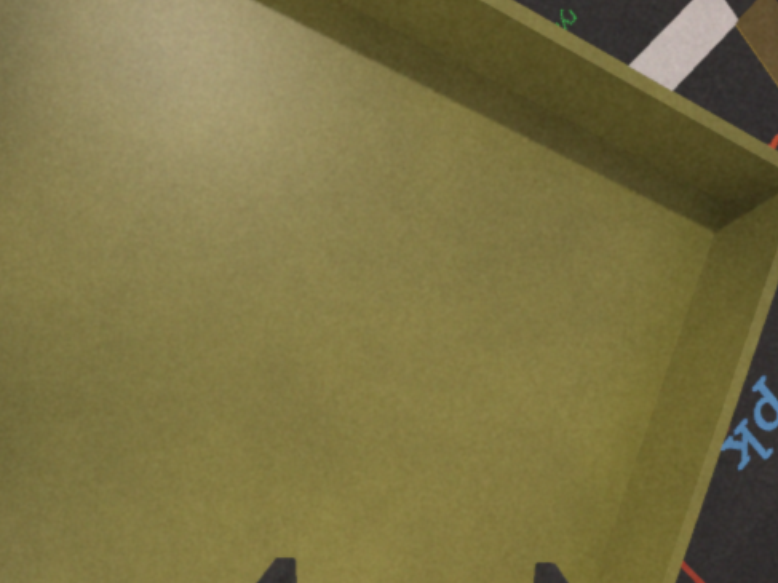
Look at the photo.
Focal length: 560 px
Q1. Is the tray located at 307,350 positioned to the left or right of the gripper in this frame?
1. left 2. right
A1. 1.

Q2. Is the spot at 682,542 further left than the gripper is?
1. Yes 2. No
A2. 2.

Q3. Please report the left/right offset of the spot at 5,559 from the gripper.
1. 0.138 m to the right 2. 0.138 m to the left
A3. 2.

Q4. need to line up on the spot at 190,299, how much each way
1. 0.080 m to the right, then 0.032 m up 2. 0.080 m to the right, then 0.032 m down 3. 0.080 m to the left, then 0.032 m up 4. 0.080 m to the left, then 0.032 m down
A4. 3.

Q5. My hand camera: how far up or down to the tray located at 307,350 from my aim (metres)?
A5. 0.012 m up

